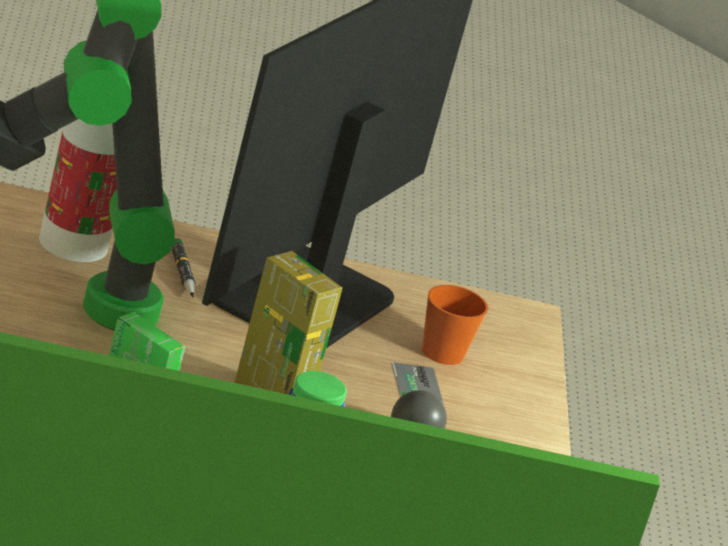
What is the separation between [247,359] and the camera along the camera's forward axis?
145.37 inches

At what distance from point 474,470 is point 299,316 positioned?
431 millimetres

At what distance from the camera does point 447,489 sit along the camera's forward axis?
10.738 ft

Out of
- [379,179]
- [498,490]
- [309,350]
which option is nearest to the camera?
[498,490]

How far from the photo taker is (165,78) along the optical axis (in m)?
6.257

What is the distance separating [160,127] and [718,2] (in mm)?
1539

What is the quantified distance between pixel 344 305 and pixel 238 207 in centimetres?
34.8

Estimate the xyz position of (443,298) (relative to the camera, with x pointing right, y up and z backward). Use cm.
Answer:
(10.0, -3.1, -390.4)

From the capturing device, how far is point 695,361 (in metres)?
5.767

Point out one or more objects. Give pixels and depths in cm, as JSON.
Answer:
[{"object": "box", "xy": [288, 324], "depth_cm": 363.1}, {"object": "marker", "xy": [183, 266], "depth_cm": 390.9}]

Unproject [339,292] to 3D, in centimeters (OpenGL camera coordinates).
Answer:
(-2.8, -2.3, -361.7)

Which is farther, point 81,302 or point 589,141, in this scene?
point 589,141

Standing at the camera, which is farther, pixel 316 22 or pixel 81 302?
pixel 316 22

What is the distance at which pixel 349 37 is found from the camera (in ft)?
12.119

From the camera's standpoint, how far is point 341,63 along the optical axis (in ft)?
12.159

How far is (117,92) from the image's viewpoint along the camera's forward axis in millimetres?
3543

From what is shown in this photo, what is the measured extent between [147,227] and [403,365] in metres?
0.383

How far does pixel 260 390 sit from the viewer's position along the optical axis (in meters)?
3.238
